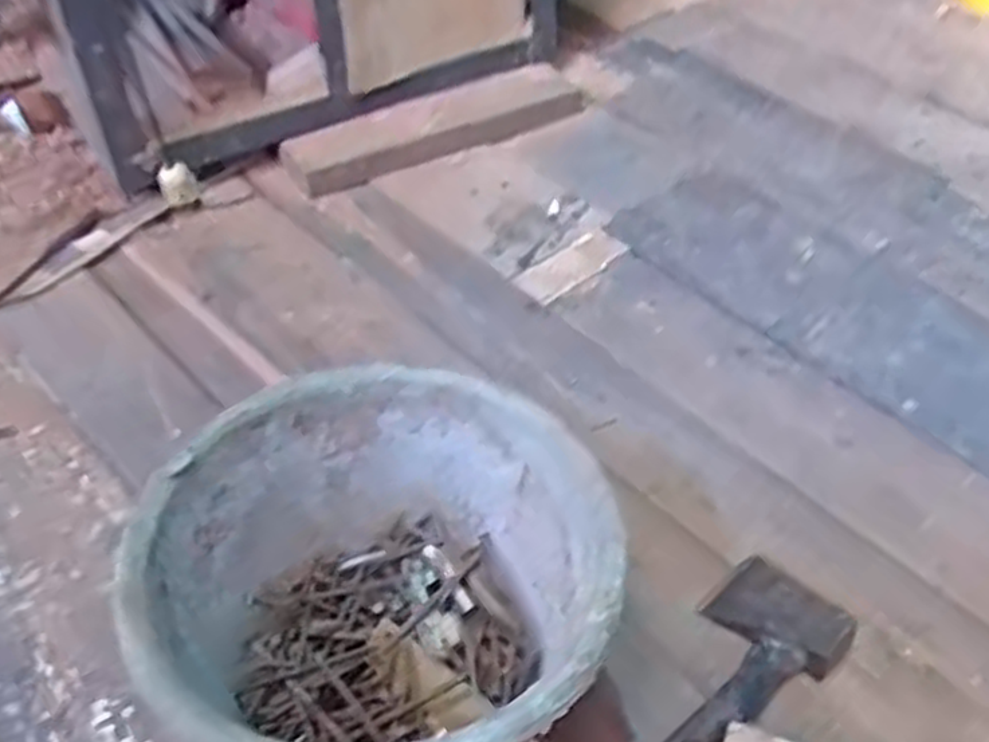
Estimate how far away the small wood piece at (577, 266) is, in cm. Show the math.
Edge pixels: (527, 295), (619, 239)
Real span ≈ 11.9 cm
Span in pixels = √((619 − 527)² + (295 − 239)²) = 108 px
Focal length ≈ 960 px
Distance = focal length × real span / span in pixels = 960 × 11.9 / 108 = 105.8 cm
